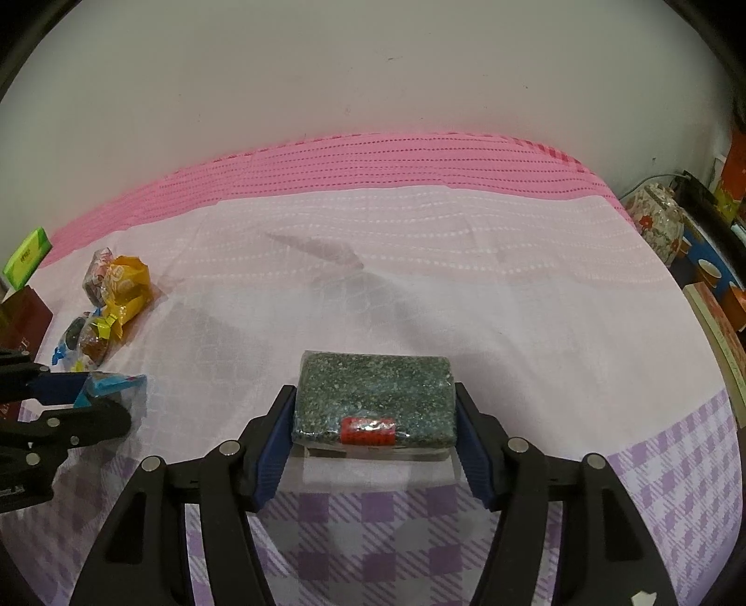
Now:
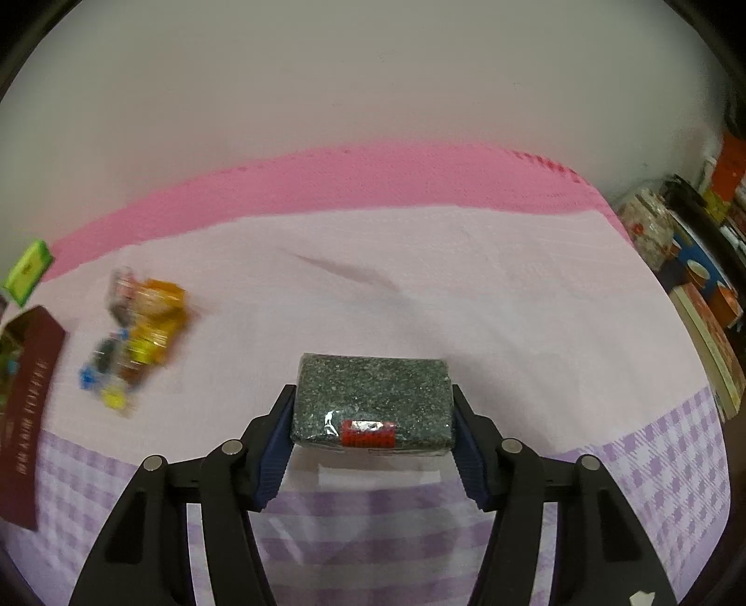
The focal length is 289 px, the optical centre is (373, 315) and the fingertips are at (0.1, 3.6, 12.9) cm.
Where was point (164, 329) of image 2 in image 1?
[128, 306]
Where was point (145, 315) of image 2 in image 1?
[113, 292]
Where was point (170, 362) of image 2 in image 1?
[131, 339]
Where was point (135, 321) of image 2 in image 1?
[106, 299]
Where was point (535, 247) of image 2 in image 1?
[534, 230]
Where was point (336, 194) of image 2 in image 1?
[324, 178]
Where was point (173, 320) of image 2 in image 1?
[137, 297]
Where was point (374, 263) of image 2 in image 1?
[361, 246]
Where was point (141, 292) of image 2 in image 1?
[110, 269]
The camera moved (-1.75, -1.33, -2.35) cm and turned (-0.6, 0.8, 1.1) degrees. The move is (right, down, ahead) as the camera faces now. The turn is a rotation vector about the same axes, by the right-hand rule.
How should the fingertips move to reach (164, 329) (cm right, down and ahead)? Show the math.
Match in image 1: (128, 306)
Lens distortion: too large to triangulate
Estimated depth ≈ 16.2 cm
Right of the camera ≈ -14.5 cm
Down from the camera ≈ 1.0 cm
Offset = (right, down, depth) - fingertips = (-14.5, 1.0, 16.2) - (0.1, 3.6, 12.9) = (-14.6, -2.6, 3.3) cm
Would the fingertips close on that exact spot? no
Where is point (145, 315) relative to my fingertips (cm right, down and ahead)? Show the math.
Match in image 1: (113, 292)
Lens distortion: too large to triangulate
Estimated depth ≈ 15.5 cm
Right of the camera ≈ -15.9 cm
Down from the camera ≈ 0.0 cm
Offset = (right, down, depth) - fingertips = (-15.9, 0.0, 15.5) - (0.1, 3.6, 12.9) = (-16.0, -3.6, 2.6) cm
Would the fingertips close on that exact spot? no
